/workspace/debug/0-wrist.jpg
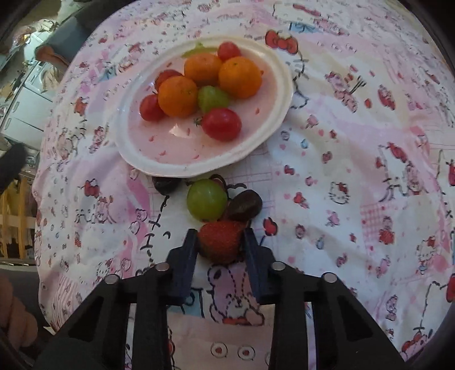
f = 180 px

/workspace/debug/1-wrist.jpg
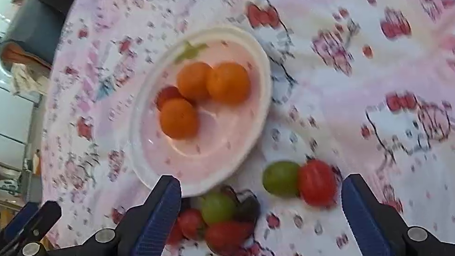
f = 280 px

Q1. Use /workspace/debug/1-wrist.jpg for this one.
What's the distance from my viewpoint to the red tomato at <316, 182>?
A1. I'd say 7.7in.

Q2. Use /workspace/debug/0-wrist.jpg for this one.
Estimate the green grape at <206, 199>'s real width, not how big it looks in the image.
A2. It measures about 1.2in.

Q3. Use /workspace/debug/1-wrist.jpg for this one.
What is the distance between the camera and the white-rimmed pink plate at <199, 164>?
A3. Maybe 11.2in.

